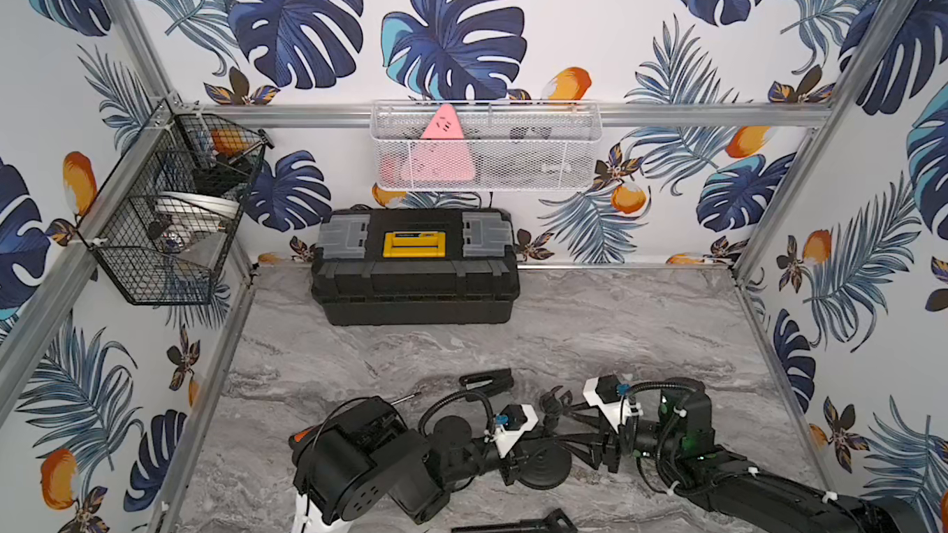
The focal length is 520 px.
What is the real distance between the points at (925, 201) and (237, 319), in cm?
128.0
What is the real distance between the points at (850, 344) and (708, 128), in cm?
46.7
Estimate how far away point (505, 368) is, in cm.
105.4
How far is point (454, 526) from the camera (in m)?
0.863
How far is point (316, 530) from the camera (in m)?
0.564
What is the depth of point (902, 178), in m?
0.806
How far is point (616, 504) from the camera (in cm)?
88.8
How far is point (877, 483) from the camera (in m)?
0.858
